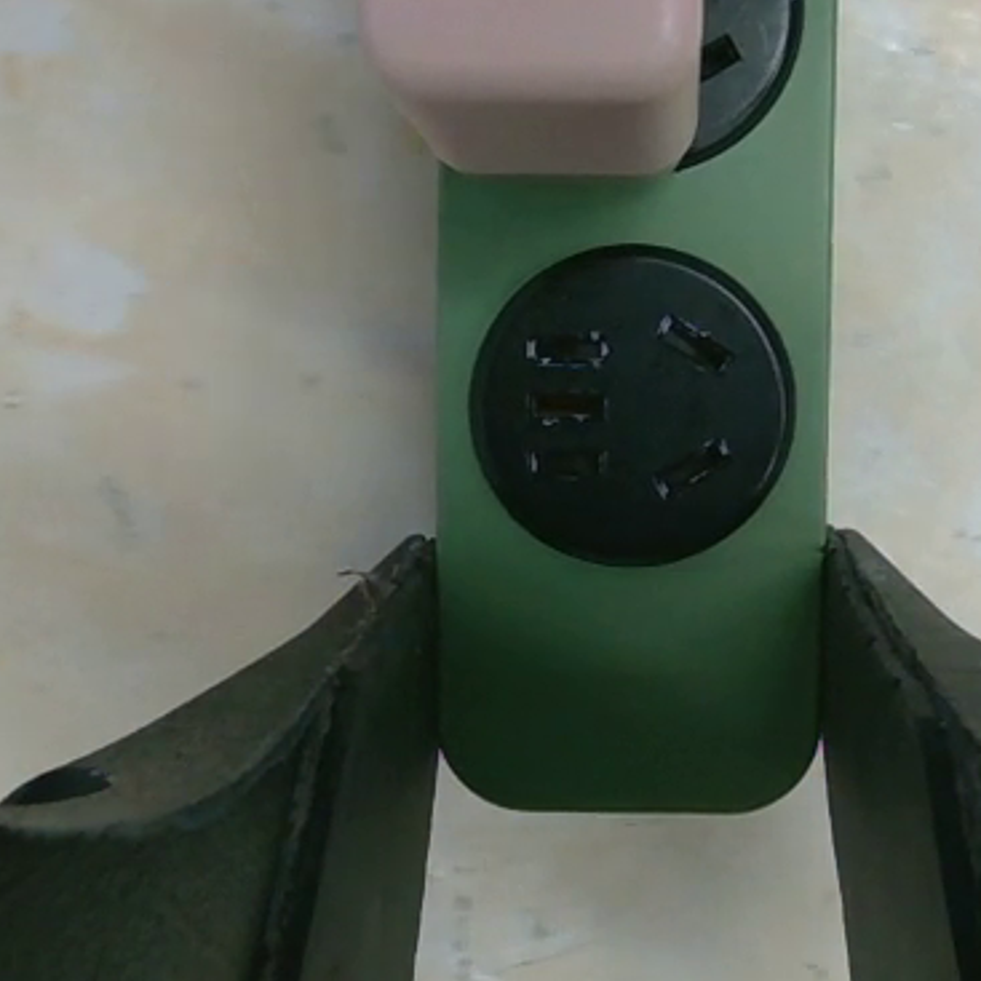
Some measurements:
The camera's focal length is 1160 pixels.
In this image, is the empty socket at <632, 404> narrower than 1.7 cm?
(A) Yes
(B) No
(B) No
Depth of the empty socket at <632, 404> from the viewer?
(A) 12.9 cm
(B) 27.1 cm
(A) 12.9 cm
